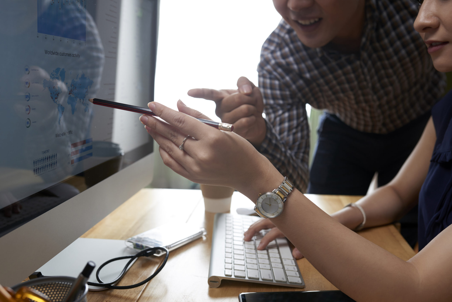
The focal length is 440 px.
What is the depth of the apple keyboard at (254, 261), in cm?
74.0
